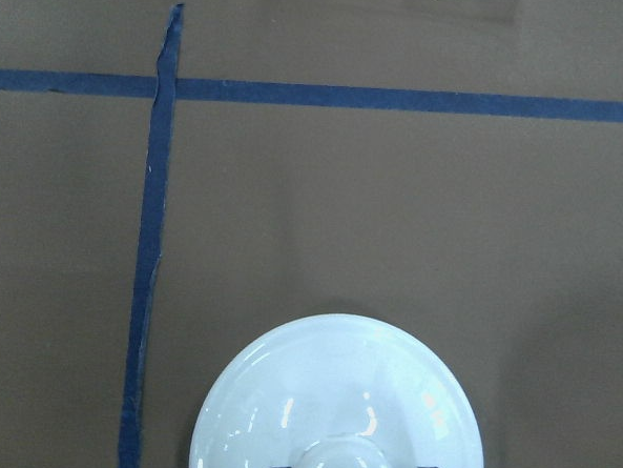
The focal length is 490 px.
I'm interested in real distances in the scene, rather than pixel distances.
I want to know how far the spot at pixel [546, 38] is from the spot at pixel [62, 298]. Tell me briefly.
I get 0.238 m.

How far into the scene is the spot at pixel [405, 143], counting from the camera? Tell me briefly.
It's 0.211 m away.

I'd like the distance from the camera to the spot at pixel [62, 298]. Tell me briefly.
Roughly 0.199 m from the viewpoint.

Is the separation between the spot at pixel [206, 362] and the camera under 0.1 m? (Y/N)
N.

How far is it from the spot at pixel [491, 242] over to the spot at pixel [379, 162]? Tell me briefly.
The distance is about 0.058 m.

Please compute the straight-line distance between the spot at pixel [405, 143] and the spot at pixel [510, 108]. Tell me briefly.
It's about 0.050 m.

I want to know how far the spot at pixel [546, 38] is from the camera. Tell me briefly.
Its depth is about 0.220 m.

